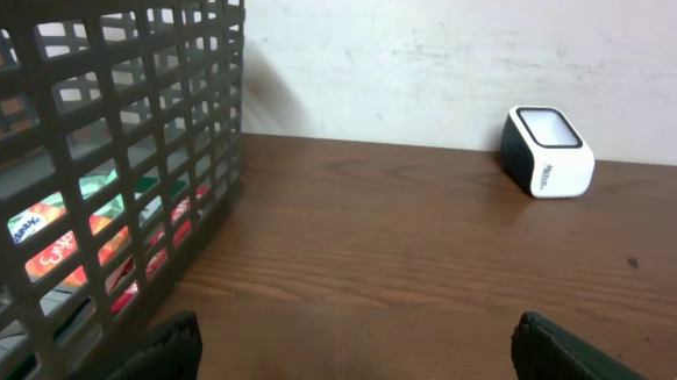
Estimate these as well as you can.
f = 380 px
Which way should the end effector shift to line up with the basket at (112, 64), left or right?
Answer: left
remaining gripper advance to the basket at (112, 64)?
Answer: 5.3 in
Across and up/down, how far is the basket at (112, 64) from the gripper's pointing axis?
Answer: 5.0 in left; 2.0 in up
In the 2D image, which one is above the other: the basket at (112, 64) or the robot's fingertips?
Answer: the basket at (112, 64)
